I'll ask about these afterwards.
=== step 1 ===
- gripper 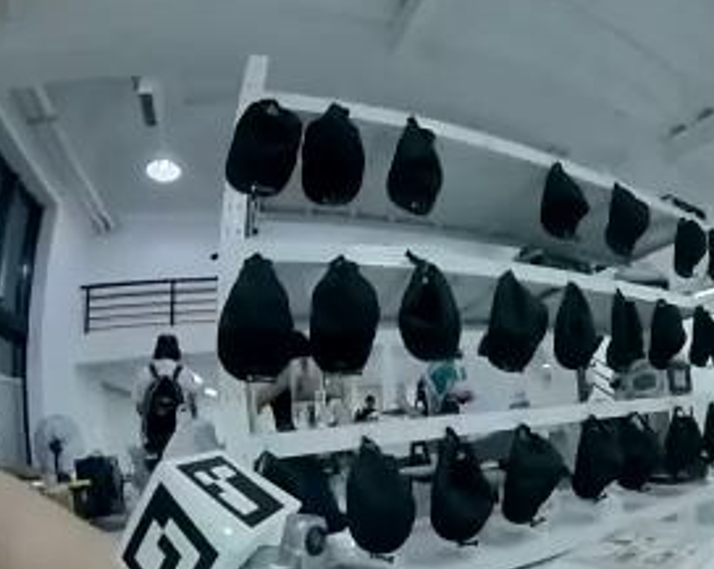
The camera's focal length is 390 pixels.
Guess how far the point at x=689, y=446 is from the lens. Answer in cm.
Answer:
91 cm
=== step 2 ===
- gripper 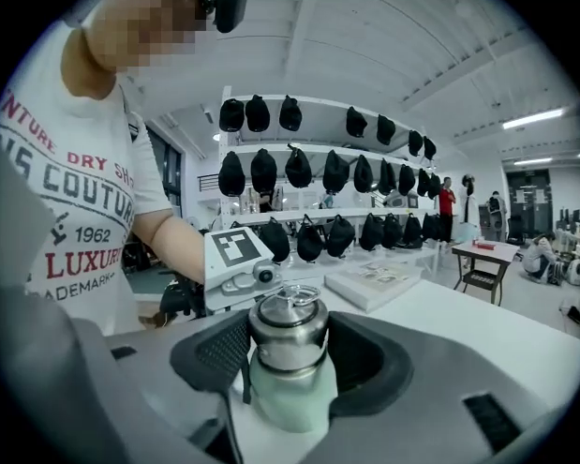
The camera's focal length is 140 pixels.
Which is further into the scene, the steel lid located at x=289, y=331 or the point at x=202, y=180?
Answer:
the point at x=202, y=180
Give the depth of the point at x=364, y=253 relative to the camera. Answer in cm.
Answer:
111 cm
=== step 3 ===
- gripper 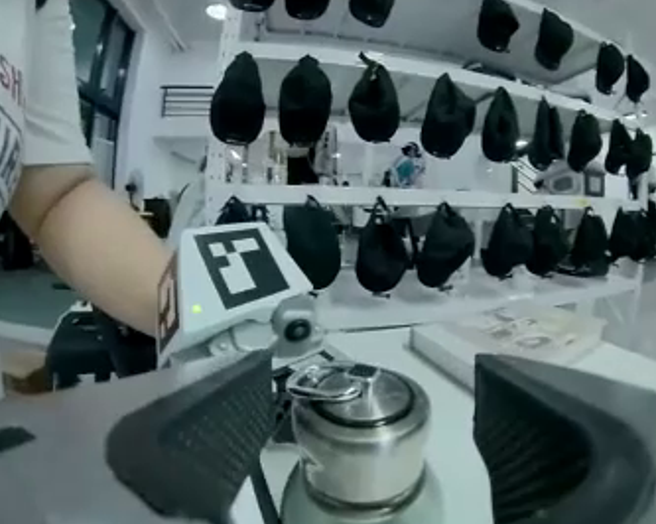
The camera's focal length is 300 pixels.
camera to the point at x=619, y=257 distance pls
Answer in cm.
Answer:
98 cm
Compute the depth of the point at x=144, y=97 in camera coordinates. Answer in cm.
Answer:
511 cm
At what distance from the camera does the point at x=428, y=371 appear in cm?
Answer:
37 cm
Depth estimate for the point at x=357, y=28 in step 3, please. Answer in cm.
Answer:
111 cm
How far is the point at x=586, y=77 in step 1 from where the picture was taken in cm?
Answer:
204 cm
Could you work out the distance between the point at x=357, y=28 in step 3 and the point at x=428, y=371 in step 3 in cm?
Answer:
143 cm
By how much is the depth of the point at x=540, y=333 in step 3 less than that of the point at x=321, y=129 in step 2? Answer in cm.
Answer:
81 cm
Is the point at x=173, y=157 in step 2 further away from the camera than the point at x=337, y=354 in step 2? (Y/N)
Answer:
Y
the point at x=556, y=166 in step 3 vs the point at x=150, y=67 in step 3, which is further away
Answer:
the point at x=150, y=67 in step 3
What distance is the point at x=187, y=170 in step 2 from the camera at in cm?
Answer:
502 cm
